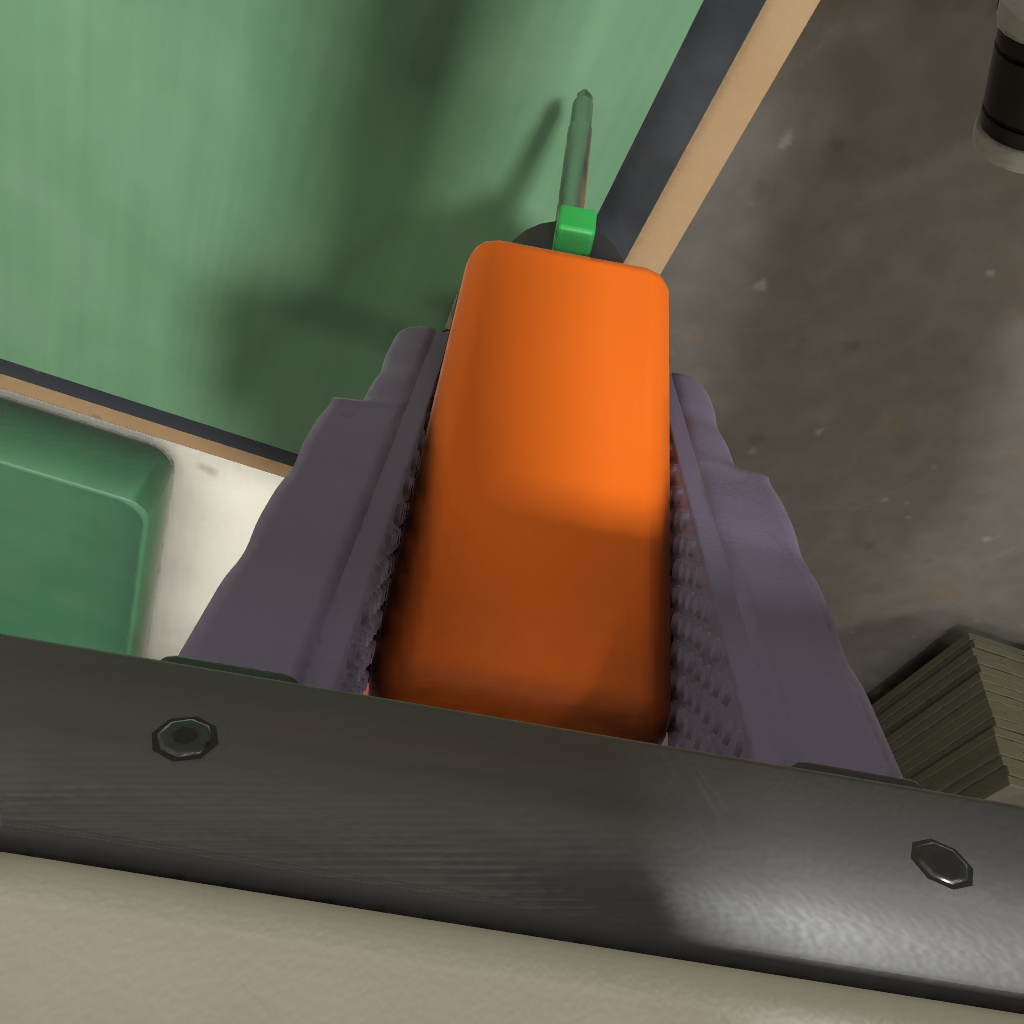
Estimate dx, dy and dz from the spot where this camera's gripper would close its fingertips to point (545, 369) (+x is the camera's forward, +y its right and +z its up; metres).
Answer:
(-0.039, -0.001, 0.002)

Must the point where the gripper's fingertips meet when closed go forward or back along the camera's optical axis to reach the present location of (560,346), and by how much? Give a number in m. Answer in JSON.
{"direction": "back", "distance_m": 0.034}

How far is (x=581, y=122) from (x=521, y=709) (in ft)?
0.634

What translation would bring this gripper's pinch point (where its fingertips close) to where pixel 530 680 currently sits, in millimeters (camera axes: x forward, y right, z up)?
(-80, -4, -46)

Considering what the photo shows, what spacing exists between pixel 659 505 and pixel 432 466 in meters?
0.036

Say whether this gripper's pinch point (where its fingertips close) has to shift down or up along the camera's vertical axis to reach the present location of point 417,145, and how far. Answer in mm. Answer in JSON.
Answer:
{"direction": "up", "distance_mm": 109}

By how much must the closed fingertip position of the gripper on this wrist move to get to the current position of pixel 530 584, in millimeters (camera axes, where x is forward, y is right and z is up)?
(-70, -4, -34)

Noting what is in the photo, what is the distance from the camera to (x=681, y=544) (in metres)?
0.145

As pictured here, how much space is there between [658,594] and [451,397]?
0.049 metres

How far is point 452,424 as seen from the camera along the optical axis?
15.6 cm

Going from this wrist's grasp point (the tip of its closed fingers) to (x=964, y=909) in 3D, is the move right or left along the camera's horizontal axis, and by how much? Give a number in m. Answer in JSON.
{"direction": "right", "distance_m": 0.026}

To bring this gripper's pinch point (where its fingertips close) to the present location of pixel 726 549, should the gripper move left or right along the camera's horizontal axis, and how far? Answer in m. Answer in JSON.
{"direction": "right", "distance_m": 0.024}

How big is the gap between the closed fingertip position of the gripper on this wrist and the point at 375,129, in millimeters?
186

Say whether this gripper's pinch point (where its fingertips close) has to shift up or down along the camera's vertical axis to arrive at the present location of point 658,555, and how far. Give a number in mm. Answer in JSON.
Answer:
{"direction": "down", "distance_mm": 30}

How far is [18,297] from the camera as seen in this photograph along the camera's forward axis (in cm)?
41.4

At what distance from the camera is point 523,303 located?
17.9 cm

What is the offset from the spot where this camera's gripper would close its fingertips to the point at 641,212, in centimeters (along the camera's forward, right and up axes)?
(17.0, 4.4, 9.4)

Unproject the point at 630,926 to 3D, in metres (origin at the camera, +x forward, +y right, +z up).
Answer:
(0.064, 0.008, -0.028)

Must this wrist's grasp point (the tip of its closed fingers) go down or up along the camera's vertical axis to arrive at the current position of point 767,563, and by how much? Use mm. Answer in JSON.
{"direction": "down", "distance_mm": 31}

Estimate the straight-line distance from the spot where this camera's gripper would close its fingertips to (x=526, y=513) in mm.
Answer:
66
